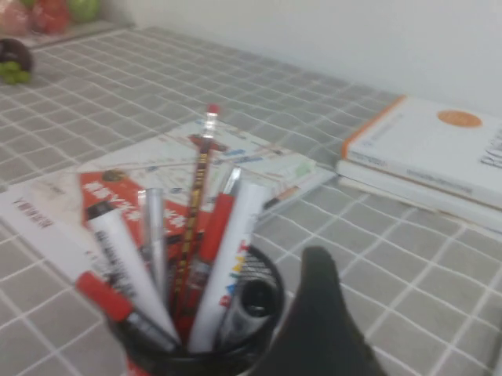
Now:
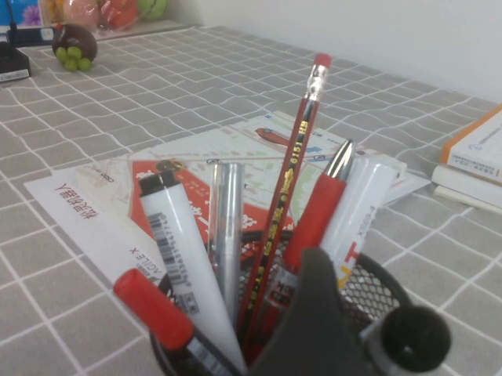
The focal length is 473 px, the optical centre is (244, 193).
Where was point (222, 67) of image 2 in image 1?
[157, 72]
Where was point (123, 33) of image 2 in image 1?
[57, 37]
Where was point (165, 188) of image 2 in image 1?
[103, 213]
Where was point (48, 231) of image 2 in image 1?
[10, 241]
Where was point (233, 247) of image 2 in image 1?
[160, 248]
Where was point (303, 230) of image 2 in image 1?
[210, 233]
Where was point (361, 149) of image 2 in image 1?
[279, 149]
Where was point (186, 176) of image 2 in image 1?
[128, 184]
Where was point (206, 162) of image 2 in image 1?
[145, 170]
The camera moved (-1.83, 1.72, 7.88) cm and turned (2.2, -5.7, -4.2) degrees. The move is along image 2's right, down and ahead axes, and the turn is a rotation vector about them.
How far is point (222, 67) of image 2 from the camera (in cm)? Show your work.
In image 1: (157, 72)
Lens distortion: small
With the camera's turn undone = (157, 72) rotated by (-2.2, 5.7, 4.2) degrees = (214, 88)
Disparity in y = 88 - 67 = 21 px
Pixels from centre = 88 - 193 = -105 px
Depth = (focal length · move down - pixels from centre · move ahead) / disparity = (473 · 1.72 - (-105) · 7.88) / 21 = (813.56 - (-827.4)) / 21 = 1640.96 / 21 = 78.1 cm
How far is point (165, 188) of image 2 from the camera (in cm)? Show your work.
In image 1: (103, 213)
Lens distortion: small
With the camera's turn undone = (103, 213) rotated by (-2.2, 5.7, 4.2) degrees = (151, 222)
Disparity in y = 222 - 188 = 34 px
Pixels from centre = 222 - 193 = 29 px
Depth = (focal length · move down - pixels from centre · move ahead) / disparity = (473 · 1.72 - 29 · 7.88) / 34 = (813.56 - 228.52) / 34 = 585.04 / 34 = 17.2 cm
